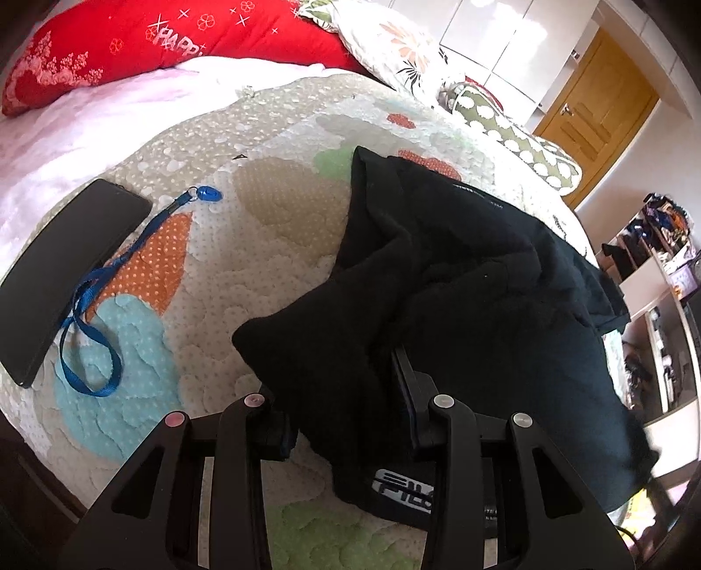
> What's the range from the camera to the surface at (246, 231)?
16.8 cm
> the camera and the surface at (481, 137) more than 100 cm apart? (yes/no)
no
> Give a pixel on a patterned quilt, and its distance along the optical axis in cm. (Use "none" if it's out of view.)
(272, 245), 16.8 cm
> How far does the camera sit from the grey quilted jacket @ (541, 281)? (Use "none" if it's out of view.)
none
